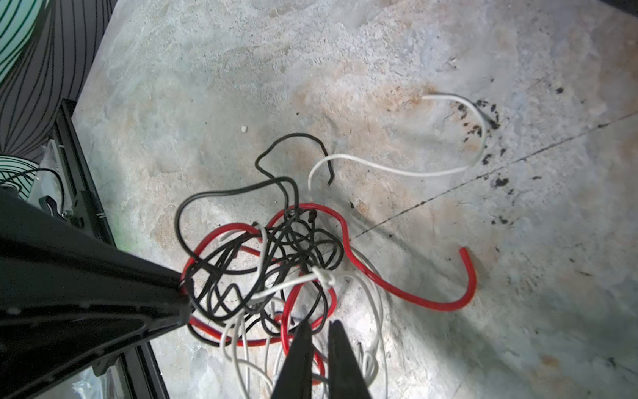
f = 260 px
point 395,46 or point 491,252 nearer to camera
point 491,252
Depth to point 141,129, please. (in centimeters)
27.8
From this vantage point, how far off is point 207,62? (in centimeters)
22.6
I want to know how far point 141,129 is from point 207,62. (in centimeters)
11.6
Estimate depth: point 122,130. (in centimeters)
30.1
